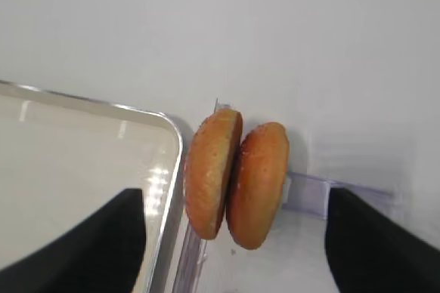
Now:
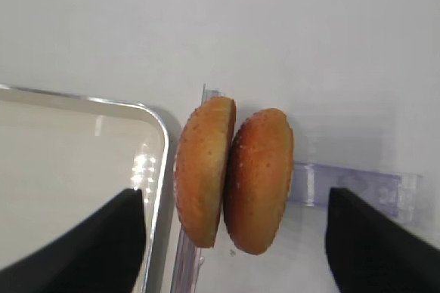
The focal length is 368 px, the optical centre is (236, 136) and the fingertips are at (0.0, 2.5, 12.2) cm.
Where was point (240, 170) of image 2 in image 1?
[241, 173]
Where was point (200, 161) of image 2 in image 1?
[205, 161]
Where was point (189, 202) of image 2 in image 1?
[194, 196]
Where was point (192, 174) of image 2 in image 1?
[198, 172]
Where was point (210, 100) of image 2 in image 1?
[218, 111]
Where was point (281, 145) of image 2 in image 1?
[277, 153]
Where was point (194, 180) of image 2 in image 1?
[200, 176]
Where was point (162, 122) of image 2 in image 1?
[178, 130]
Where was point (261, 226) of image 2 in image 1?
[257, 222]
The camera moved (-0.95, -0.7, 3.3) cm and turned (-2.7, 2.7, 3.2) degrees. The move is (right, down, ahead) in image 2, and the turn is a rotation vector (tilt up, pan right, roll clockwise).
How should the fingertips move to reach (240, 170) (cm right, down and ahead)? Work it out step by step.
Same point in image 1: (241, 173)
Lens distortion: small
Corrected for the turn = (241, 173) rotated by (2.7, -2.7, -3.2) degrees = (225, 156)
Disparity in x = 225 - 240 = -15 px
Pixels from centre = 225 - 236 = -11 px
Depth = (focal length * move right - pixels from centre * move ahead) / disparity = (368 * (-0.95) - (-11) * 3.3) / (-15) = (-349.6 - (-36.3)) / (-15) = -313.3 / (-15) = 20.9 cm
Right of the camera = (x - centre x) * depth / focal length = (240 - 236) * 20.9 / 368 = 0.2 cm
Down from the camera = (y - centre y) * depth / focal length = (170 - 136) * 20.9 / 368 = 1.9 cm
From the fingertips = (right, down, depth) - fingertips = (0.2, 1.9, 20.9) - (0.0, 2.5, 12.2) = (0.2, -0.6, 8.7) cm
Between the fingers? no
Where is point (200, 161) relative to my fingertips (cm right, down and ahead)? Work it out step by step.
Same point in image 1: (205, 161)
Lens distortion: small
Corrected for the turn = (205, 161) rotated by (2.7, -2.7, -3.2) degrees = (189, 146)
Disparity in y = 146 - 161 = -15 px
Pixels from centre = 146 - 136 = 10 px
Depth = (focal length * move down - pixels from centre * move ahead) / disparity = (368 * (-0.7) - 10 * 3.3) / (-15) = (-257.6 - 33) / (-15) = -290.6 / (-15) = 19.4 cm
Right of the camera = (x - centre x) * depth / focal length = (200 - 236) * 19.4 / 368 = -1.9 cm
Down from the camera = (y - centre y) * depth / focal length = (161 - 136) * 19.4 / 368 = 1.3 cm
From the fingertips = (right, down, depth) - fingertips = (-1.9, 1.3, 19.4) - (0.0, 2.5, 12.2) = (-1.9, -1.2, 7.2) cm
Between the fingers? no
